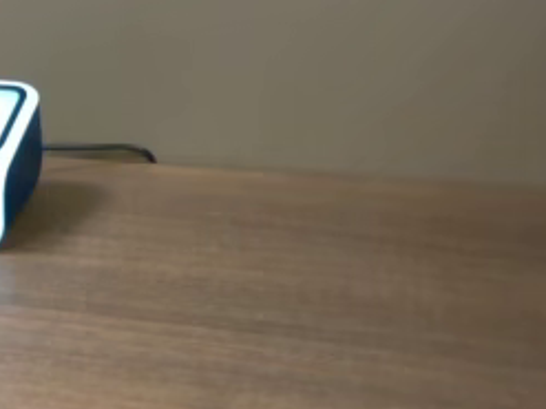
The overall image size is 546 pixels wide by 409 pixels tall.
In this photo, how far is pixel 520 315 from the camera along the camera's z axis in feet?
1.505

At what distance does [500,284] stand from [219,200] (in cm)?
21.5

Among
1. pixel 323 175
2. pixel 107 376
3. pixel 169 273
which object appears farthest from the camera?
pixel 323 175

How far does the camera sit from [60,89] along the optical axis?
0.604 metres

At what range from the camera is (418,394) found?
1.267ft

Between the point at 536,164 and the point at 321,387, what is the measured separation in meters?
0.331

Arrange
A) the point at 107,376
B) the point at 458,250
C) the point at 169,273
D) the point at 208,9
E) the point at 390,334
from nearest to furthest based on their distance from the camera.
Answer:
1. the point at 107,376
2. the point at 390,334
3. the point at 169,273
4. the point at 458,250
5. the point at 208,9

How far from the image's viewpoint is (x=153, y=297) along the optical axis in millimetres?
447

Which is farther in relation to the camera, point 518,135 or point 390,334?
point 518,135

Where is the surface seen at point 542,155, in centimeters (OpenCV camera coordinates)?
(21.9, -4.1, 61.9)

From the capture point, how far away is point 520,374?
40.6 cm

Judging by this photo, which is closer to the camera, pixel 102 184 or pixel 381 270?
pixel 381 270

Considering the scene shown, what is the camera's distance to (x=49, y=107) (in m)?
0.612

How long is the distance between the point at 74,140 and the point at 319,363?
0.336 metres

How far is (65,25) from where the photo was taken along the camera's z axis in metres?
0.578

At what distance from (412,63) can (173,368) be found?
32.6cm

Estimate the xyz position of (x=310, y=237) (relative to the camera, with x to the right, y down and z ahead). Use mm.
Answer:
(25, 24, 527)

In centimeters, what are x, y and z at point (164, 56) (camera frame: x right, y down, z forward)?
(-9.1, -12.3, 58.8)

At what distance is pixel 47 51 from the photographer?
589mm

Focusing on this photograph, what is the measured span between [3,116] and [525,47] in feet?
1.315

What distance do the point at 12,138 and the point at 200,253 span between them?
156 millimetres

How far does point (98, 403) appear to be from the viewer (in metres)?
0.360

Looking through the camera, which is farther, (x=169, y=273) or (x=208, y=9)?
(x=208, y=9)
